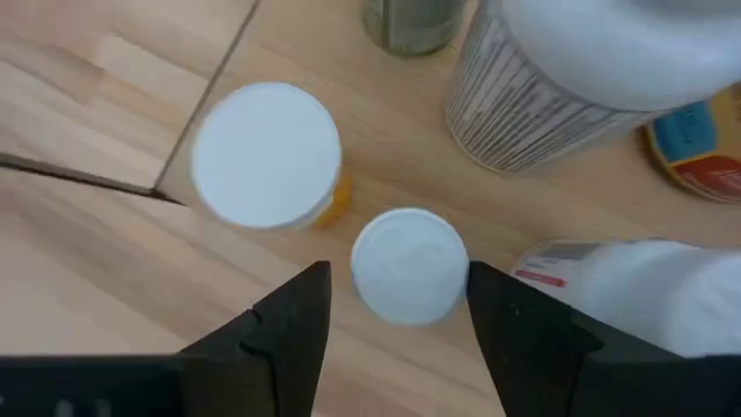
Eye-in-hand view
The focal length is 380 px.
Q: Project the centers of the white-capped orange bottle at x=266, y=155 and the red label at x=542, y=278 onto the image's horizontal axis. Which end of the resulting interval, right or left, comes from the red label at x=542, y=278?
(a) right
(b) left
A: a
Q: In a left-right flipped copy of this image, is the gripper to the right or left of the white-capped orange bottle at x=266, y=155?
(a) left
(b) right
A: a
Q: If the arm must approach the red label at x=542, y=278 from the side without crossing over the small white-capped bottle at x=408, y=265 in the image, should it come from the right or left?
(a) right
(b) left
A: a
